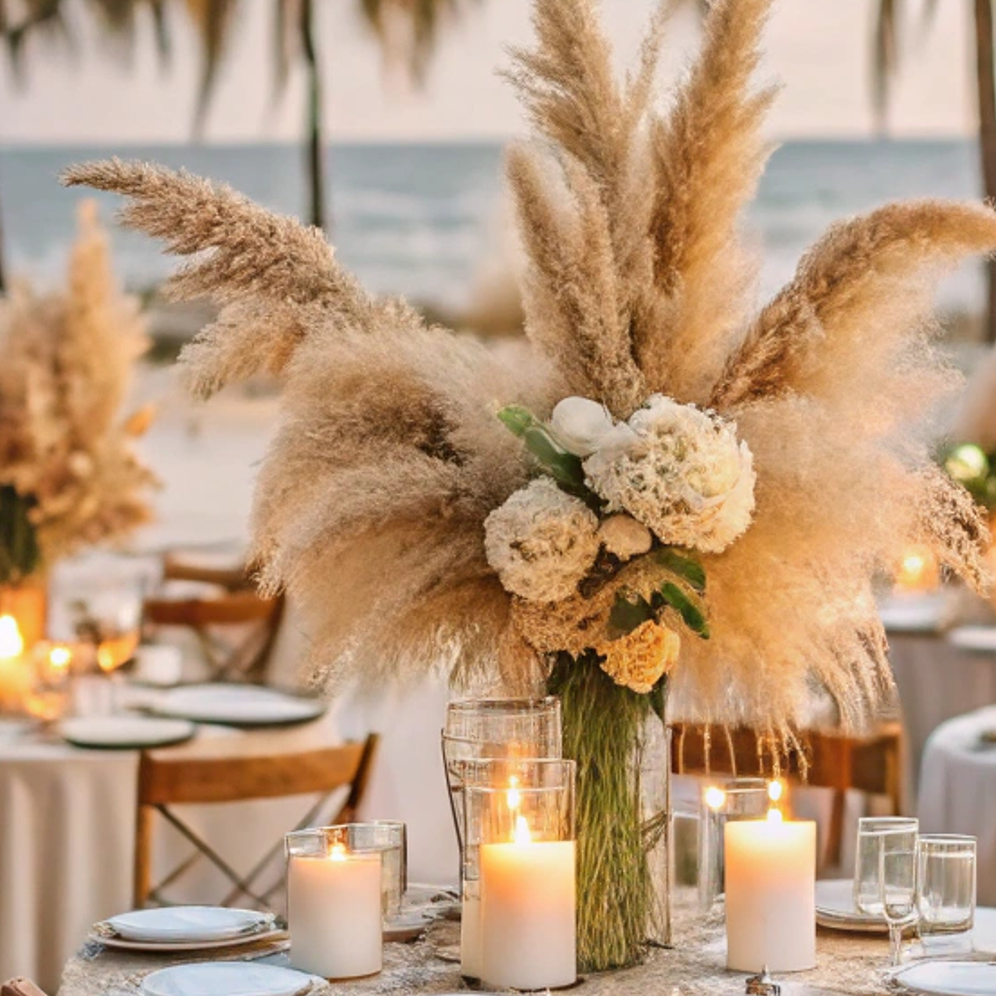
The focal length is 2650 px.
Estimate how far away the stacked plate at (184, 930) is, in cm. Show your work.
Edge pixels: (95, 928), (277, 927)
Physical size ≈ 25.4 cm
Size in the image = √((277 - 95)² + (928 - 927)²) = 182 px
Depth = focal length · physical size / size in the image = 2650 · 25.4 / 182 = 369.8 cm
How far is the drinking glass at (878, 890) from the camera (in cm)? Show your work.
Edge pixels: (898, 815), (893, 963)
Physical size ≈ 19.9 cm
Size in the image = √((898 - 893)² + (963 - 815)²) = 148 px
Depth = focal length · physical size / size in the image = 2650 · 19.9 / 148 = 356.3 cm
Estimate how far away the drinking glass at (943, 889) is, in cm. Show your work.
Edge pixels: (948, 835), (945, 954)
Physical size ≈ 15.9 cm
Size in the image = √((948 - 945)² + (954 - 835)²) = 119 px
Depth = focal length · physical size / size in the image = 2650 · 15.9 / 119 = 354.1 cm
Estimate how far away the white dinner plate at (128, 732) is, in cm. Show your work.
Edge pixels: (59, 729), (197, 729)
Physical size ≈ 30.3 cm
Size in the image = 197 - 59 = 138 px
Depth = focal length · physical size / size in the image = 2650 · 30.3 / 138 = 581.8 cm
